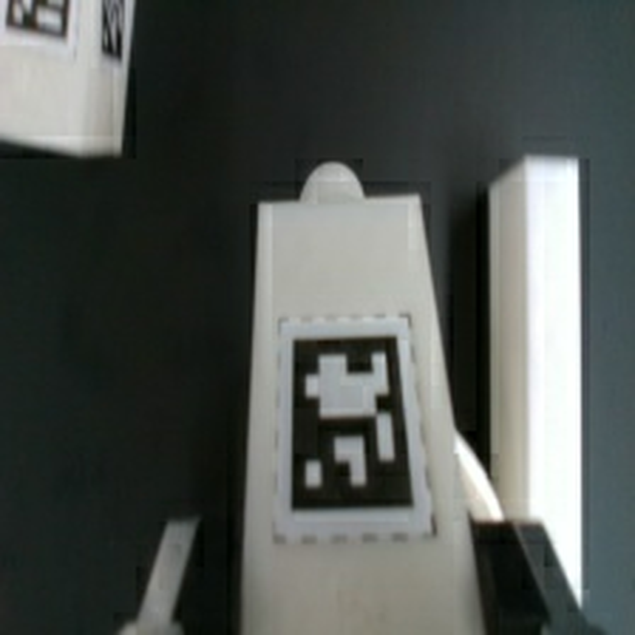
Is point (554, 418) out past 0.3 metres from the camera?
No.
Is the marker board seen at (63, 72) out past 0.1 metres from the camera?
Yes.
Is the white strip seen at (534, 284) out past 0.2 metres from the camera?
No.
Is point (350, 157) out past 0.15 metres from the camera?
Yes.
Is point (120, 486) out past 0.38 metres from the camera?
No.
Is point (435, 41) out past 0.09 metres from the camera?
Yes.
